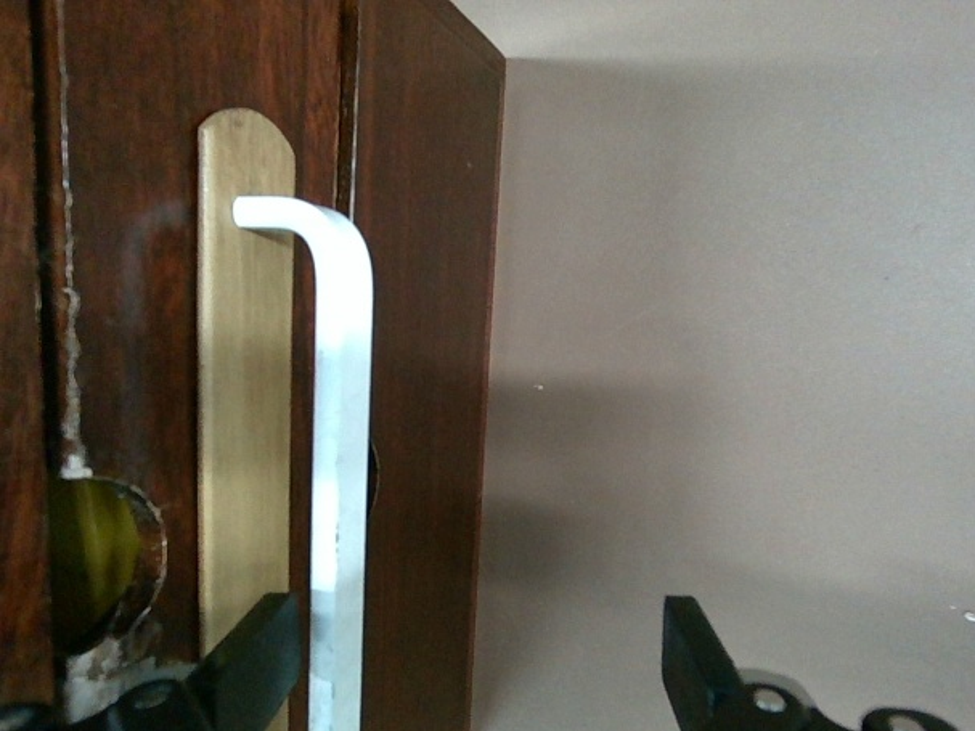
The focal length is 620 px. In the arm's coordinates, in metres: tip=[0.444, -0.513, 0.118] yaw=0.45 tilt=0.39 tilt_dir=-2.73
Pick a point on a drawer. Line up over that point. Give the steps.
Drawer: at (243, 402)
Going straight down, the gripper lands at: (604, 508)
Gap right in the image ≈ -0.051 m
Gap up in the image ≈ 0.061 m
Image right, in the arm's axes = (cos(yaw), sin(yaw)) = (cos(0.45), sin(0.45)) = (0.900, 0.435)
Image up, in the arm's axes = (-sin(yaw), cos(yaw)) = (-0.435, 0.900)
Move = gap right × image right + gap up × image up = -0.051 × (0.900, 0.435) + 0.061 × (-0.435, 0.900) = (-0.072, 0.033) m
Goal = tip + move = (0.444, -0.513) + (-0.072, 0.033) = (0.372, -0.480) m
Distance to move = √((-0.072)² + 0.033²) = 0.079 m
Lined up before the move (within 0.02 m)? 0.079 ≥ 0.02, so no
